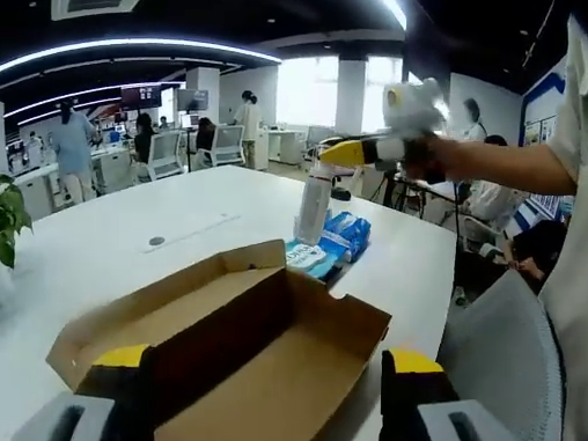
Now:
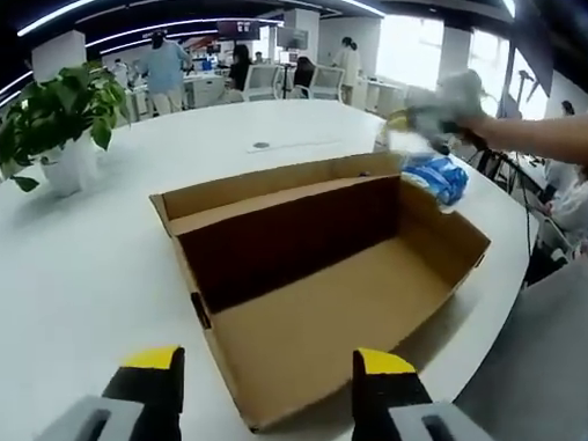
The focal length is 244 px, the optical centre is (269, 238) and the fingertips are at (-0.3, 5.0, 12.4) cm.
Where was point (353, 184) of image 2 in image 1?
[242, 291]
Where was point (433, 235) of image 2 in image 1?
[332, 318]
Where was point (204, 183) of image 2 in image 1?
[101, 308]
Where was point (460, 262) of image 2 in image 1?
[365, 338]
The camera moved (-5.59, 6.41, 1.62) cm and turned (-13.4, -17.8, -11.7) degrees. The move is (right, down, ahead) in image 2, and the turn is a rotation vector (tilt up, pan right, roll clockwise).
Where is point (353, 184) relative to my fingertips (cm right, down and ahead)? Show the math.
Same point in image 1: (242, 291)
Lens distortion: too large to triangulate
Estimated depth ≈ 25.6 cm
Right of the camera ≈ 9.3 cm
Down from the camera ≈ -5.9 cm
Offset = (right, down, depth) − fingertips = (9.3, -5.9, 25.6) − (-0.3, 5.0, 12.4) = (9.6, -10.9, 13.2) cm
If I closed now, would that point be between the fingertips? no
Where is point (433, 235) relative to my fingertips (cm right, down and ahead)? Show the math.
Same point in image 1: (332, 318)
Lens distortion: too large to triangulate
Estimated depth ≈ 26.5 cm
Right of the camera ≈ 21.2 cm
Down from the camera ≈ -0.3 cm
Offset = (right, down, depth) − fingertips = (21.2, -0.3, 26.5) − (-0.3, 5.0, 12.4) = (21.5, -5.3, 14.1) cm
If I closed now, would that point be between the fingertips? no
